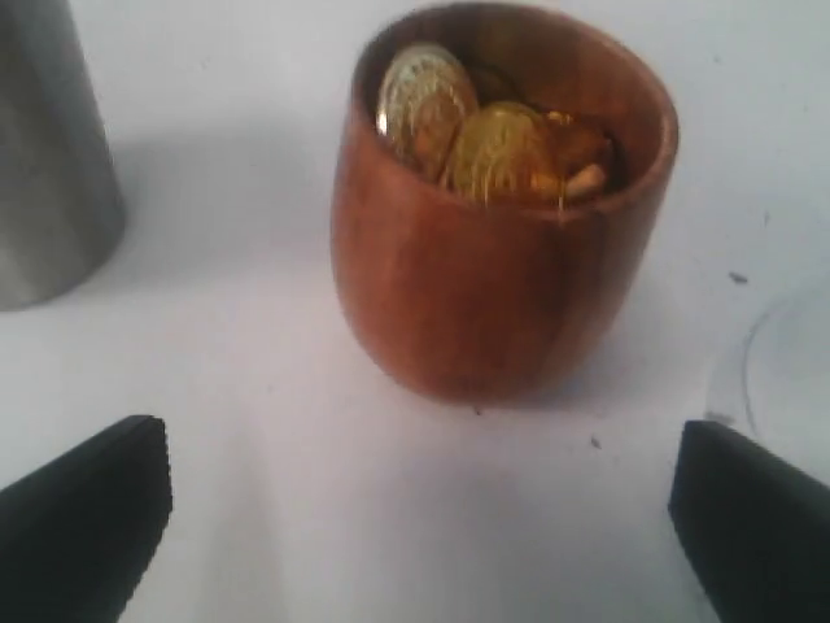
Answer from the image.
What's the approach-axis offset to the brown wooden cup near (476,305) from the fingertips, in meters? 0.012 meters
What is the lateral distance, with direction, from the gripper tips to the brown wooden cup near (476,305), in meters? right 0.011 meters
